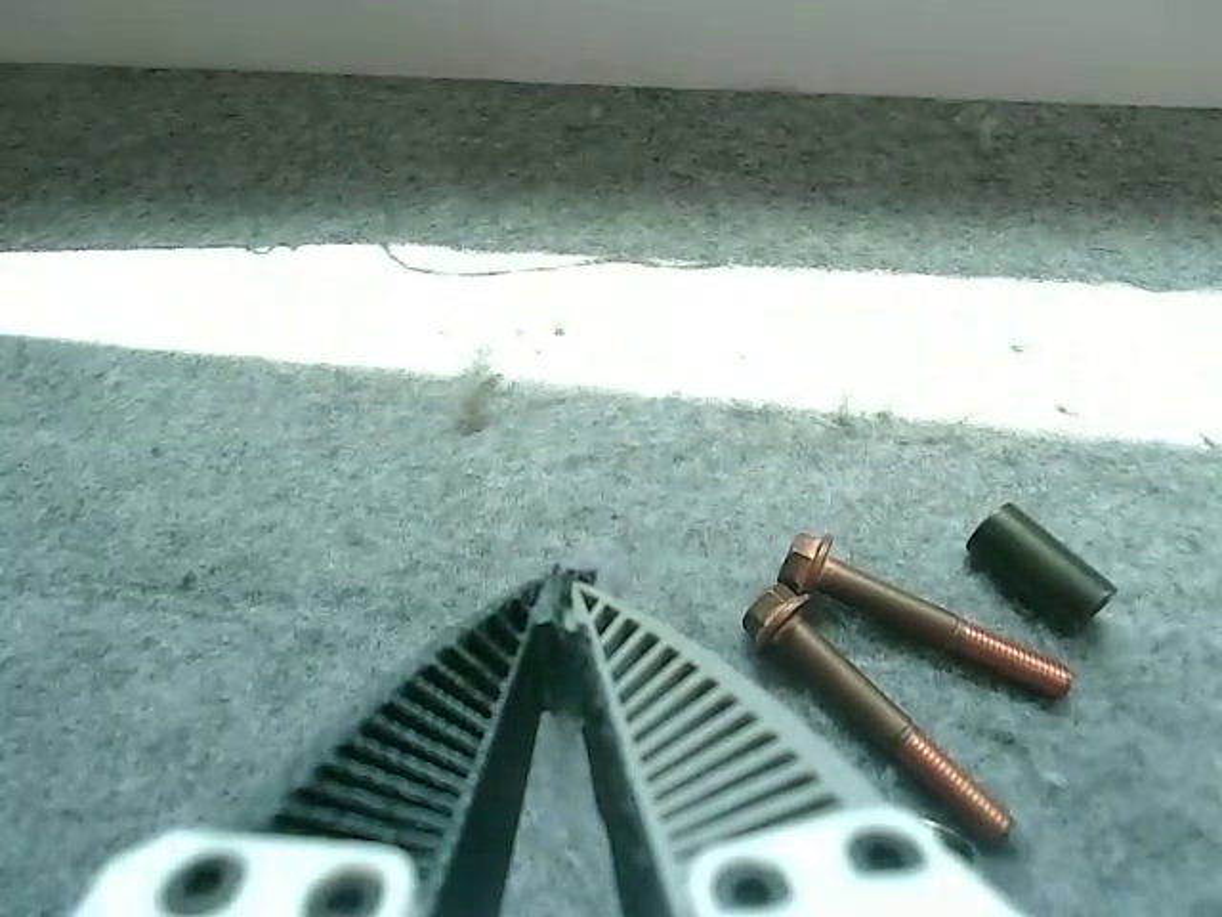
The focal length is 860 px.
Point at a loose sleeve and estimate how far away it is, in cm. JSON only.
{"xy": [1041, 564], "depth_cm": 22.5}
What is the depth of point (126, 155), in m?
0.381
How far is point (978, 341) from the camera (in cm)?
30.1
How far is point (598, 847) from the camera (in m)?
0.194
